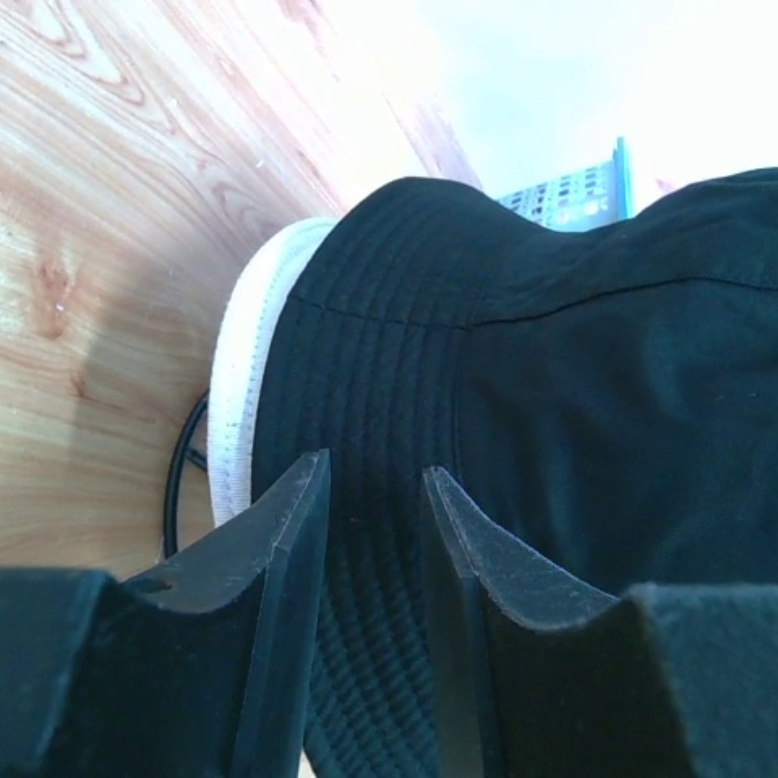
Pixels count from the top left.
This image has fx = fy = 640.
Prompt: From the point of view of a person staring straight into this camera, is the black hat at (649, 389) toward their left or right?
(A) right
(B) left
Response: B

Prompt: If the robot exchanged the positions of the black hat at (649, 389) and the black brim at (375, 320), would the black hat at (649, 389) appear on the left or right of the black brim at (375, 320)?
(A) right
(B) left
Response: B

